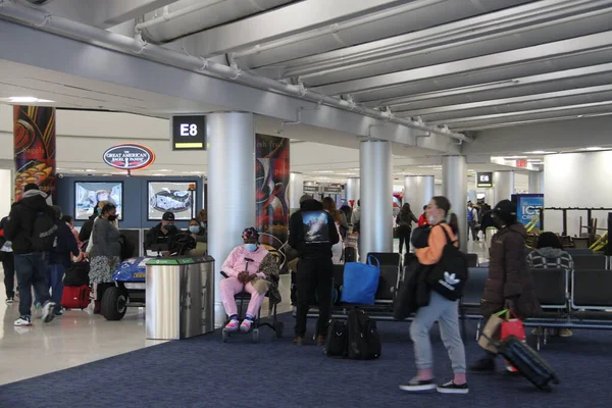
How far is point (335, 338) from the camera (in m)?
8.070
